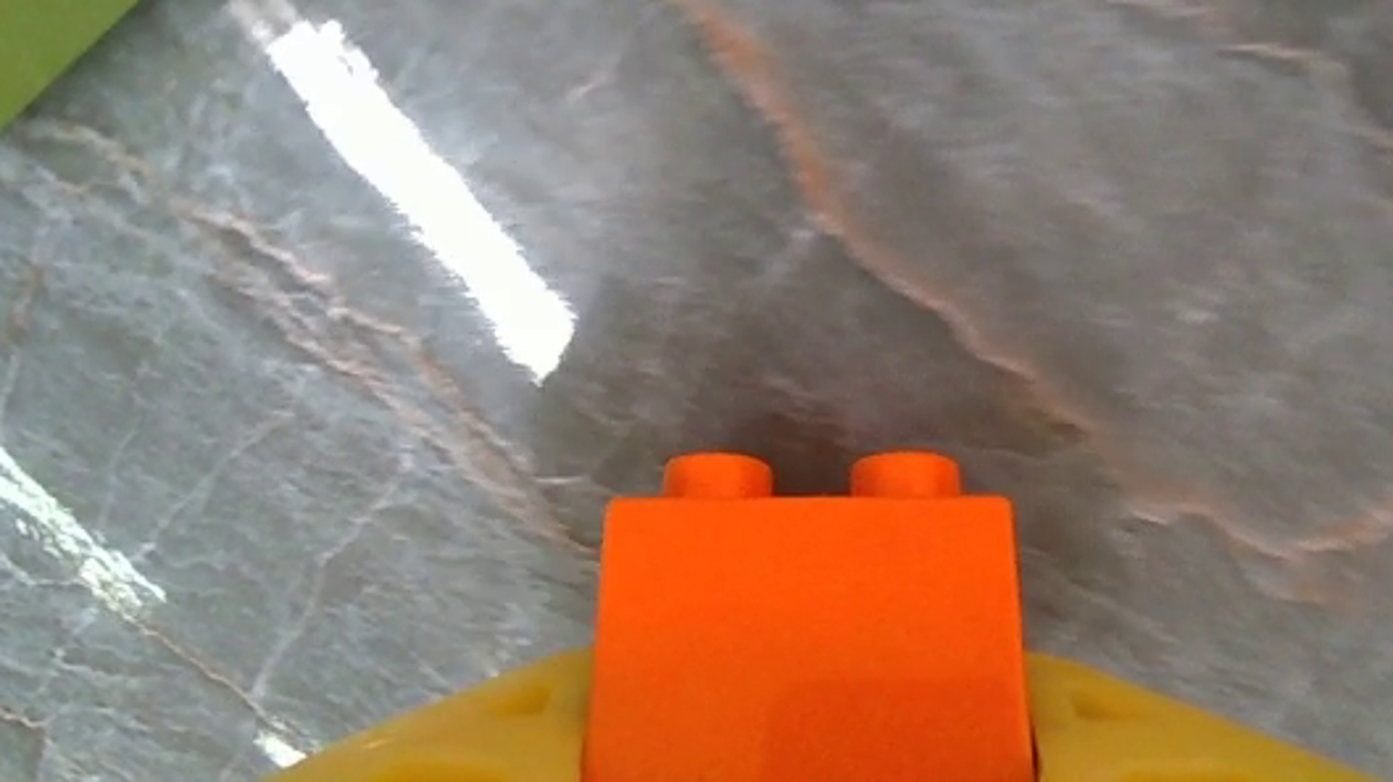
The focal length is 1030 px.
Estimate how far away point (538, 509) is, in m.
0.100
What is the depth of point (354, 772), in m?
0.067
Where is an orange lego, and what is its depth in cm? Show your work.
Pixel: (807, 743)
Edges: (593, 684), (1025, 684)
Span in pixels = 1025 - 593 = 432 px
Actual span ≈ 3.1 cm
Depth = focal length × actual span / span in pixels = 1030 × 3.1 / 432 = 7.4 cm
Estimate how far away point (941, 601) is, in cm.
7.6
